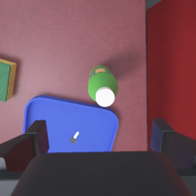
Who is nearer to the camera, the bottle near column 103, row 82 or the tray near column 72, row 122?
Pretty sure it's the bottle.
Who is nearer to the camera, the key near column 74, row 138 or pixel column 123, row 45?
Pretty sure it's pixel column 123, row 45.
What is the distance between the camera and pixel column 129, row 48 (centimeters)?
About 40.3 centimeters.
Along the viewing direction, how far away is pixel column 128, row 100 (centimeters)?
I'd estimate 44.9 centimeters.
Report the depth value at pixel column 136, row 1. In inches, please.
About 14.6 inches from the camera.
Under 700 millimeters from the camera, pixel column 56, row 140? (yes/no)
Yes
